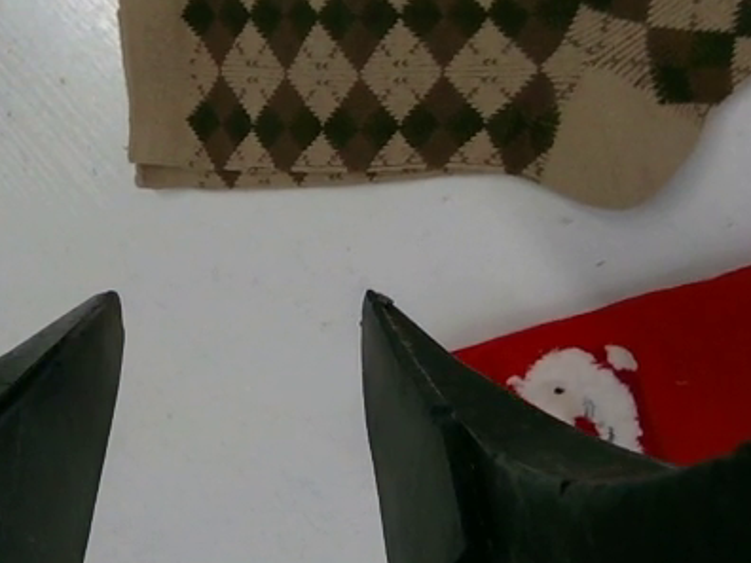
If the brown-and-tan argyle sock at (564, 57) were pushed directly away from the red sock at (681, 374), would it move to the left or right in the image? left
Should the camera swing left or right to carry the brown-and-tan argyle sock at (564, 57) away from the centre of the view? left
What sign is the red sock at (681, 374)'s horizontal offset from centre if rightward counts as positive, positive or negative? positive
